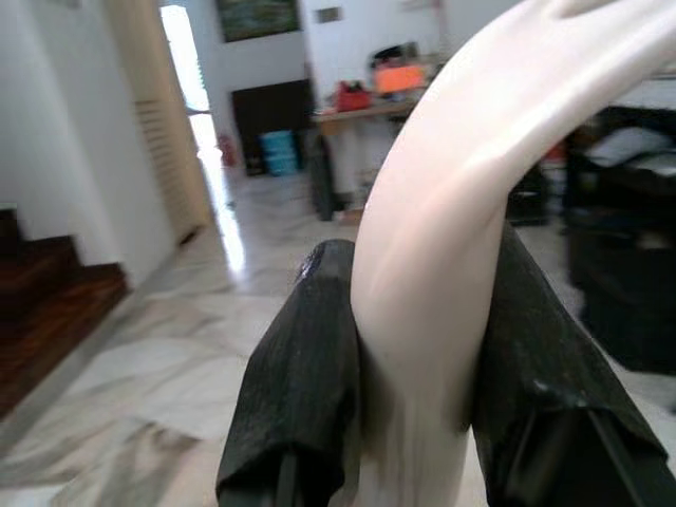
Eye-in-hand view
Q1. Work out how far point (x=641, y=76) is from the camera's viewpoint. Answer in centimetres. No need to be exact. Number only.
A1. 7

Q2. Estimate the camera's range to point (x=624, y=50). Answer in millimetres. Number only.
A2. 63

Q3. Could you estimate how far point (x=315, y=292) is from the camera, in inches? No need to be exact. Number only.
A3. 3

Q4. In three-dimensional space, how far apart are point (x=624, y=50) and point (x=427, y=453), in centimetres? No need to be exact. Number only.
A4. 7

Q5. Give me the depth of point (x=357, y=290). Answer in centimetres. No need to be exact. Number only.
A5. 6

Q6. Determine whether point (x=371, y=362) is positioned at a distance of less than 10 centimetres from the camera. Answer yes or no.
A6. yes

